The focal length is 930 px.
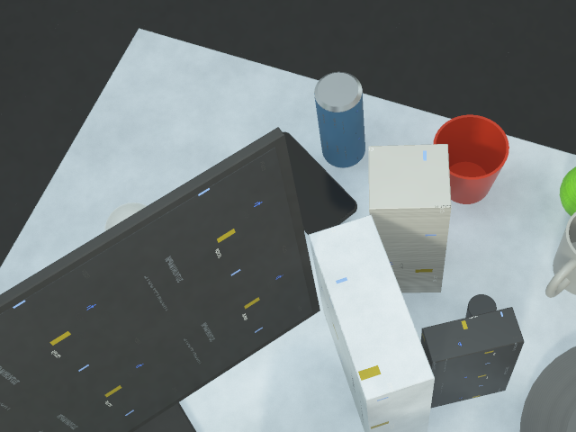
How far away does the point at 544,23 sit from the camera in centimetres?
215.8

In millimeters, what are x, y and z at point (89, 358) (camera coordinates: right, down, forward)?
(-158, 114, 740)

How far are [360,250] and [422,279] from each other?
7.29 inches

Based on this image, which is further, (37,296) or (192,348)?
(192,348)

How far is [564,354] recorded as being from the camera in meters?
0.98

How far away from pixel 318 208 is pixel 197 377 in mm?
285

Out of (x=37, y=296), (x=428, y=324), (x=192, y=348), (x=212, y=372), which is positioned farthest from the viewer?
(x=428, y=324)

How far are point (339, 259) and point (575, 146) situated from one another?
1.31 meters

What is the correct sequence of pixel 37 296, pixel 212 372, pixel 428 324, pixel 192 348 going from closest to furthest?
pixel 37 296 → pixel 192 348 → pixel 212 372 → pixel 428 324

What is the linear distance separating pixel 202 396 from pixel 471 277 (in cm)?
32.9

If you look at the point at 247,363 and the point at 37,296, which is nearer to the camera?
the point at 37,296

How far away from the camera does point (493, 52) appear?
2.14 meters

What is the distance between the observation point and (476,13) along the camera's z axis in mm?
2191

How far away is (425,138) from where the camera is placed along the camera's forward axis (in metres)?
1.14

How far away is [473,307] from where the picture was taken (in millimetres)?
987

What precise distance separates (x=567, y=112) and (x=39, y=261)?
1.34 meters

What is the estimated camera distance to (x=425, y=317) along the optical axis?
103.5cm

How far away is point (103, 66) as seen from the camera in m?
2.23

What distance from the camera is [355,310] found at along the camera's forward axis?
0.82m

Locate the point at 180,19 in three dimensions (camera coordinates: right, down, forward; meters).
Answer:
(-0.264, -0.482, 2.274)

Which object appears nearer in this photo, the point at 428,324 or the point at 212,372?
the point at 212,372

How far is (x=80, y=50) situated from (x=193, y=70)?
1.13 metres

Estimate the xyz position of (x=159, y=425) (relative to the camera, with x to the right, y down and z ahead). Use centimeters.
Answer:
(-13.8, 22.6, 100.2)
